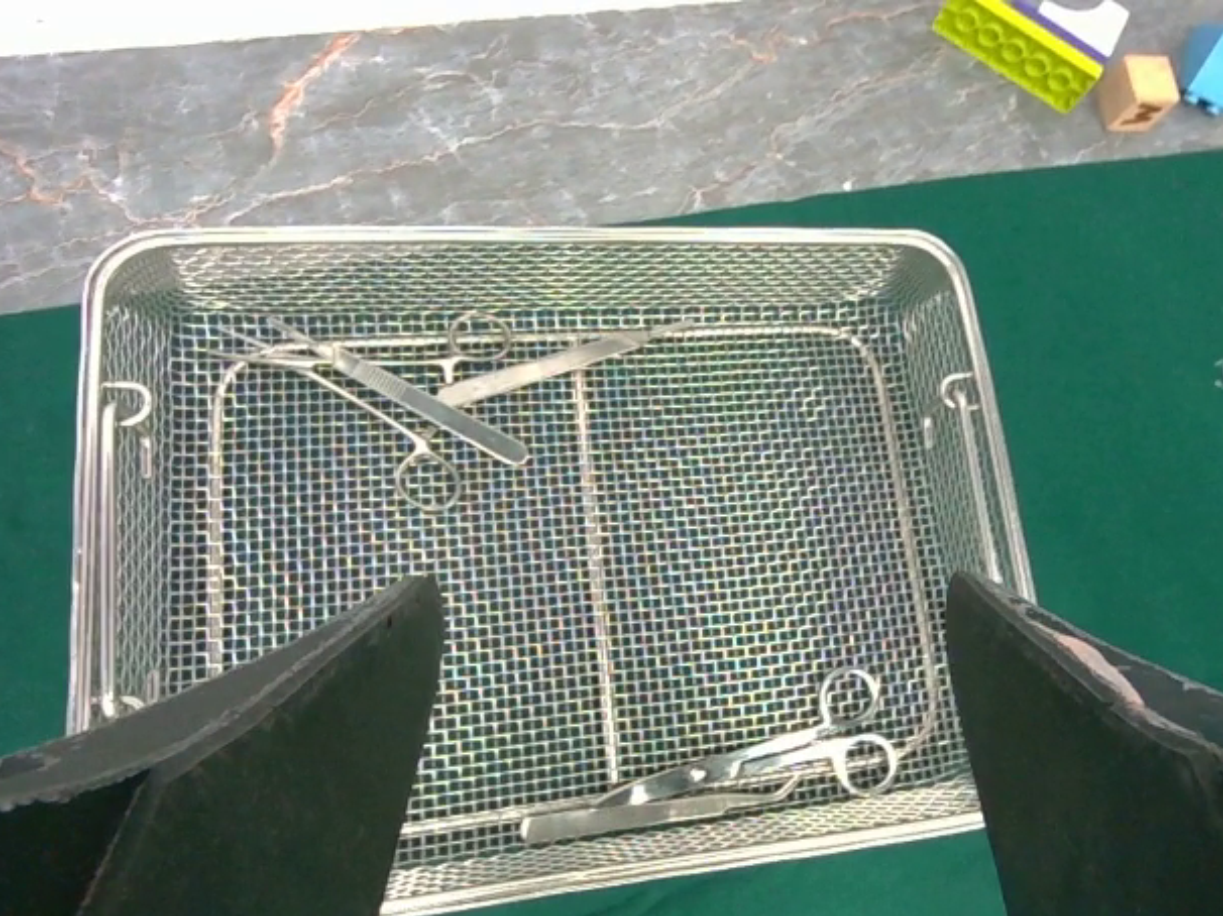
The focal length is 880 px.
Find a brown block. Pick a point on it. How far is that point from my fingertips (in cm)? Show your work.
Where the fingertips would meet: at (690, 596), depth: about 14.9 cm
Brown block: at (1137, 89), depth: about 49.6 cm
Ahead = object depth - fingertip depth = 49.6 - 14.9 = 34.7 cm
Right of the fingertips: about 25.1 cm
Down from the fingertips: about -24.6 cm
Distance = sqrt(ahead^2 + right^2 + down^2) = sqrt(34.7^2 + 25.1^2 + (-24.6)^2) = 49.4 cm
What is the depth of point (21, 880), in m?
0.057
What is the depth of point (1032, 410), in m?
0.459
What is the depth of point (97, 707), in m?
0.281
